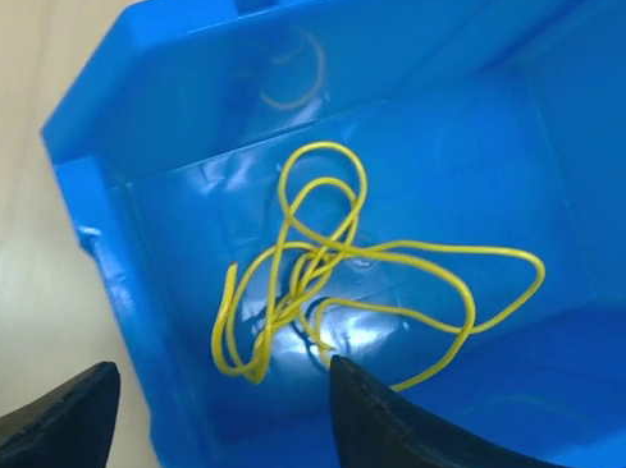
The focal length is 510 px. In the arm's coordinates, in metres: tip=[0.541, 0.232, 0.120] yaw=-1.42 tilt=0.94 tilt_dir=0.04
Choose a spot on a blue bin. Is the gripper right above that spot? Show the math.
Blue bin: at (492, 110)
Going straight down, the gripper lands at: (203, 359)
Gap right in the image ≈ 0.139 m
Gap up in the image ≈ 0.118 m
Image right, in the arm's axes = (cos(yaw), sin(yaw)) = (cos(-1.42), sin(-1.42)) = (0.150, -0.989)
Image up, in the arm's axes = (-sin(yaw), cos(yaw)) = (0.989, 0.150)
Move = gap right · image right + gap up · image up = 0.139 · (0.150, -0.989) + 0.118 · (0.989, 0.150) = (0.138, -0.120) m
Target = tip + move = (0.541, 0.232) + (0.138, -0.120) = (0.679, 0.112) m
Length of the move = √(0.138² + (-0.120)²) = 0.183 m
Lined up (within 0.02 m)? 0.183 ≥ 0.02, so no
